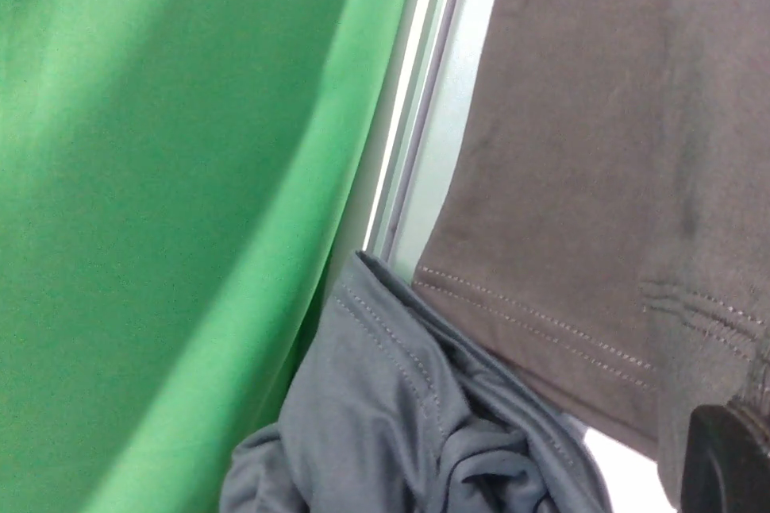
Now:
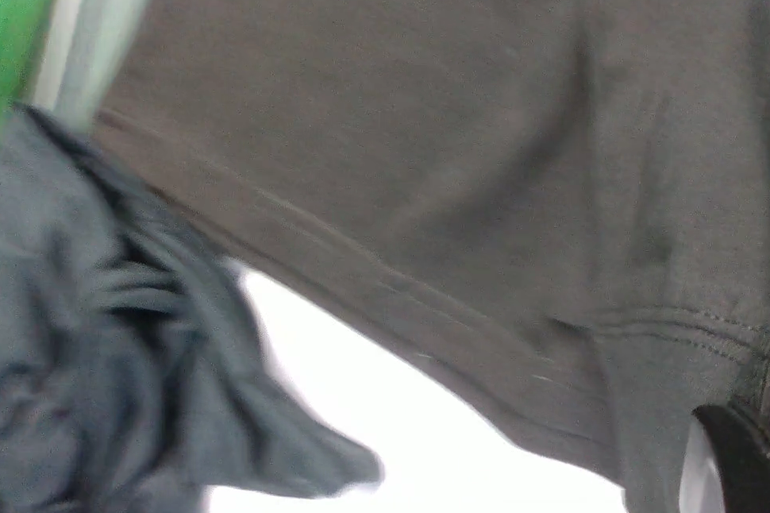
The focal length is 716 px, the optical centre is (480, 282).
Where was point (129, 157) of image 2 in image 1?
[459, 299]
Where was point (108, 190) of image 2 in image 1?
[443, 343]
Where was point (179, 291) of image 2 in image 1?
[525, 452]
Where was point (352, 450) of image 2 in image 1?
out of view
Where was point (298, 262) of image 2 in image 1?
[651, 417]
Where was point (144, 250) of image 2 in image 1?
[487, 406]
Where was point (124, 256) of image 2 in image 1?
[472, 414]
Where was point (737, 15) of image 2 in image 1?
out of view
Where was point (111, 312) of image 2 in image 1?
[466, 478]
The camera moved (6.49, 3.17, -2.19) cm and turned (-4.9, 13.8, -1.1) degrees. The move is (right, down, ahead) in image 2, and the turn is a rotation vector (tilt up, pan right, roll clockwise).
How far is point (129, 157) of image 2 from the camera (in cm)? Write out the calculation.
Match in image 1: (459, 299)
Lens distortion: small
Corrected for the turn = (459, 299) rotated by (4.9, -13.8, 1.1) degrees = (282, 235)
Disparity in x = 282 − 129 = 153 px
Pixels from centre = 282 − 480 = -198 px
Depth = (focal length × move right − pixels from centre × move ahead) ÷ disparity = (716 × 6.49 − (-198) × (-2.19)) ÷ 153 = (4646.84 − 433.62) ÷ 153 = 4213.22 ÷ 153 = 27.5 cm
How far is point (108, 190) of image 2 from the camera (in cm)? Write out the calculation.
Match in image 1: (443, 343)
Lens distortion: small
Corrected for the turn = (443, 343) rotated by (4.9, -13.8, 1.1) degrees = (264, 280)
Disparity in x = 264 − 108 = 156 px
Pixels from centre = 264 − 480 = -216 px
Depth = (focal length × move right − pixels from centre × move ahead) ÷ disparity = (716 × 6.49 − (-216) × (-2.19)) ÷ 156 = (4646.84 − 473.04) ÷ 156 = 4173.8 ÷ 156 = 26.8 cm
